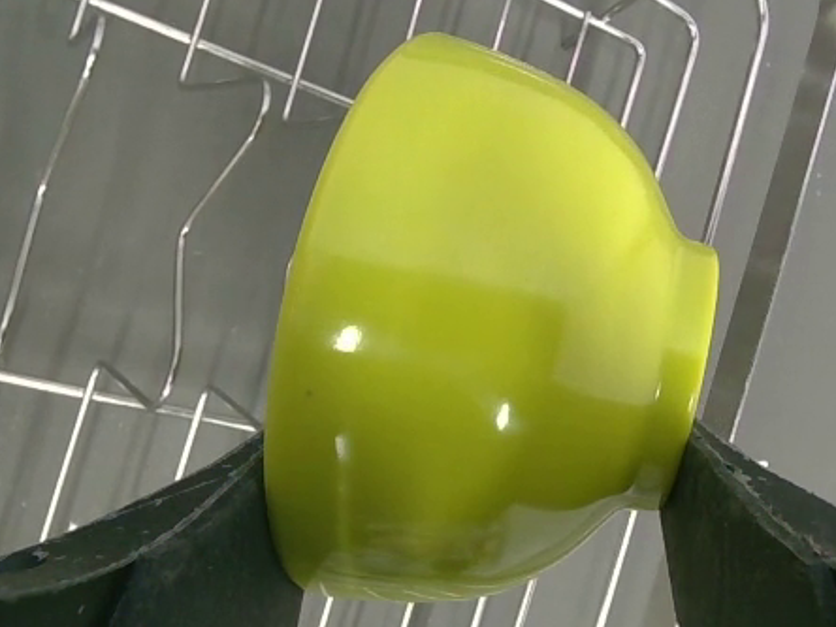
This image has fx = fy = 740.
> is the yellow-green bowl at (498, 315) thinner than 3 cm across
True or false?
false
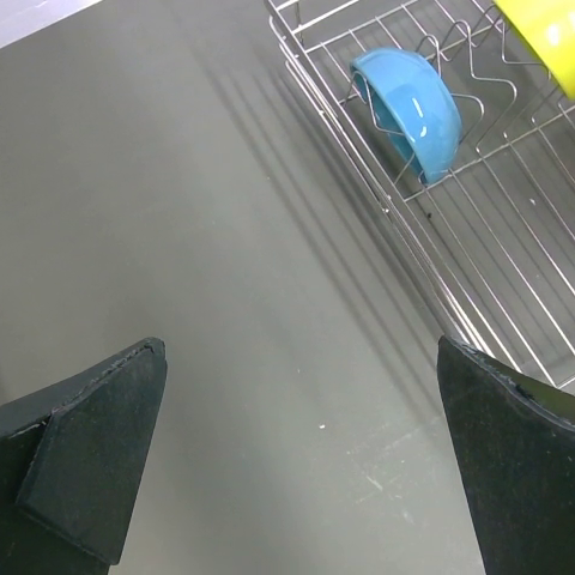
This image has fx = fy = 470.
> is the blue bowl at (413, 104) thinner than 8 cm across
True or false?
false
